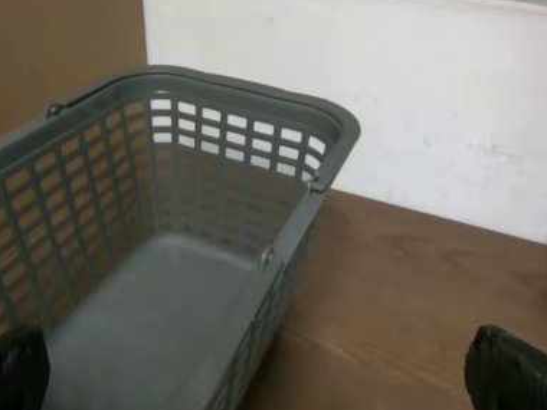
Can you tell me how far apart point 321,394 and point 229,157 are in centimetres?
30.2

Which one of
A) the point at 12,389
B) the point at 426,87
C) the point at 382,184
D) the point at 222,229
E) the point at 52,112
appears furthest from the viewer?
the point at 382,184

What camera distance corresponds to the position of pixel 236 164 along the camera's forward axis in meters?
0.588

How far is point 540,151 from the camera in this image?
2.343ft

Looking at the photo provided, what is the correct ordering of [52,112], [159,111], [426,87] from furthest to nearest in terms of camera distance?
[426,87] > [159,111] > [52,112]

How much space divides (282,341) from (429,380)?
0.180 meters

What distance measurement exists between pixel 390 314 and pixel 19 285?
46.0 centimetres

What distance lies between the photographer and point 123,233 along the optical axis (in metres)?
0.618

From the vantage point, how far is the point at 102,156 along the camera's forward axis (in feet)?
1.782

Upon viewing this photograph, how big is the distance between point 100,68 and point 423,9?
20.05 inches

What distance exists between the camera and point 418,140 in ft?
2.540

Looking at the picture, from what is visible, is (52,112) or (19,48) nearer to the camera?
(52,112)

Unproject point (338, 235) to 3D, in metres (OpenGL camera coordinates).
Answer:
(0.106, -0.049, -0.773)

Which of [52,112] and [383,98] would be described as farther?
[383,98]

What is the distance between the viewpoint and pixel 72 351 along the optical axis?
53.3 centimetres

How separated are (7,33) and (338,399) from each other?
597mm

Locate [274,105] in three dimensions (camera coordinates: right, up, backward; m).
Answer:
(0.000, 0.112, -0.525)

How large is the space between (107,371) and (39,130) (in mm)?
273

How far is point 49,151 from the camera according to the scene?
458 millimetres

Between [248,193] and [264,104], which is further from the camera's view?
[248,193]

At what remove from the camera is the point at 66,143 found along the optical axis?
0.476 metres

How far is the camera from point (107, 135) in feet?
1.781

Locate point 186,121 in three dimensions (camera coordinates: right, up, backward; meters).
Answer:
(-0.112, 0.107, -0.591)
